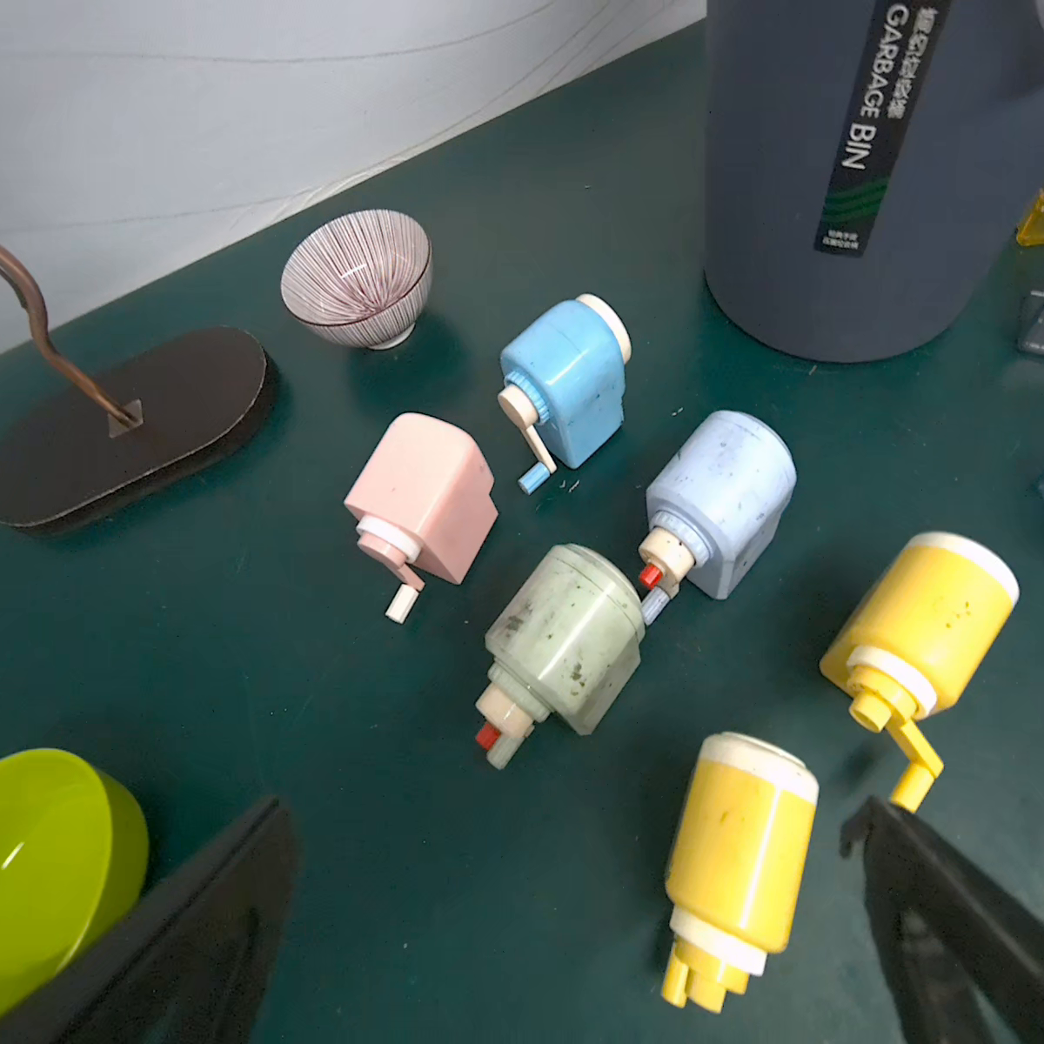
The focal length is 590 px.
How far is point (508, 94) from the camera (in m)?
0.593
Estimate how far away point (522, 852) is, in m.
0.293
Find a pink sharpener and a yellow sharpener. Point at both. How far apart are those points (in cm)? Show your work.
Pink sharpener: at (419, 502), depth: about 30.2 cm
Yellow sharpener: at (750, 810), depth: about 21.5 cm
Offset across the image: about 17.9 cm
Depth offset = 30.2 - 21.5 = 8.7 cm
Distance = sqrt(offset across the image^2 + depth offset^2) = sqrt(17.9^2 + 8.7^2) = 19.9 cm
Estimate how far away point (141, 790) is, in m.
0.331
